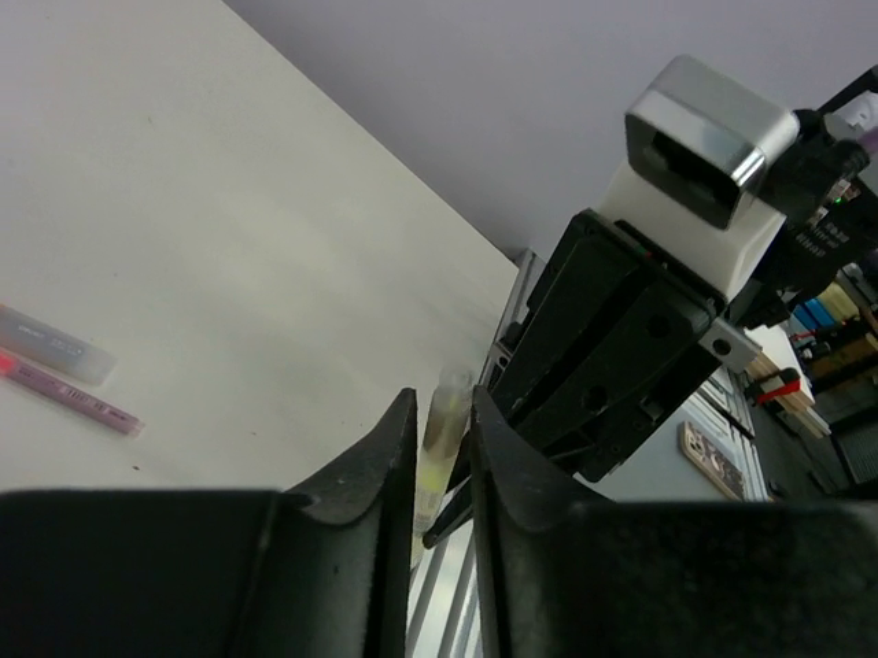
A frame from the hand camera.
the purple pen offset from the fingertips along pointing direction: 10.3 cm
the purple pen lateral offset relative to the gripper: left 24.8 cm
